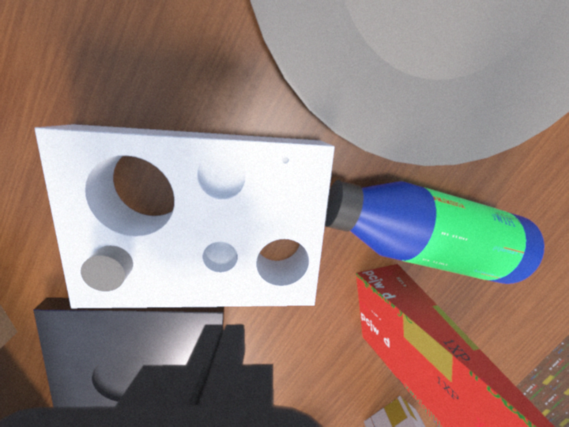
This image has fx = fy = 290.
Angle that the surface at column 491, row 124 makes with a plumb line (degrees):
74 deg
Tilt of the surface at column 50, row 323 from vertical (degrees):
90 deg
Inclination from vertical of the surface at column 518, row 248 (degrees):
73 deg
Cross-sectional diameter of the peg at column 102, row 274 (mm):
22 mm
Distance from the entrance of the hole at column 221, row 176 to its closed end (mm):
4 mm
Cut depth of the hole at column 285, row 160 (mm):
4 mm
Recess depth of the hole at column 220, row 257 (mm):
11 mm
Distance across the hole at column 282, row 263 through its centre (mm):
33 mm
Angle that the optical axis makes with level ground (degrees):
69 deg
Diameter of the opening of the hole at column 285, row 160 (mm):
4 mm
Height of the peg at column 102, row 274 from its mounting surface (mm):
12 mm
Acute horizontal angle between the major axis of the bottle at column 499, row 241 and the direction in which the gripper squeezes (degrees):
16 deg
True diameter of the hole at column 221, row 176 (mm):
26 mm
